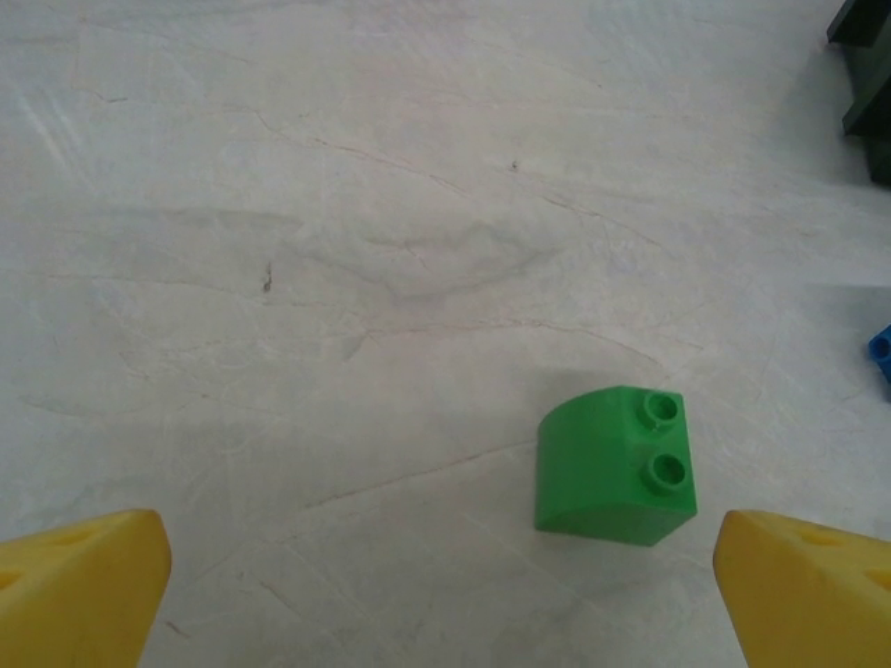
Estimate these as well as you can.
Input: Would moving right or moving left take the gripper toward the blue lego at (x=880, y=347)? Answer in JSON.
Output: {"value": "right"}
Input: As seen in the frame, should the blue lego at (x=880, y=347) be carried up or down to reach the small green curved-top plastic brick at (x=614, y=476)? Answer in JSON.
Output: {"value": "down"}
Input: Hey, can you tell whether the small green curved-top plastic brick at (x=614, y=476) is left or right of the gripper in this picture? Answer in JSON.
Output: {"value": "right"}
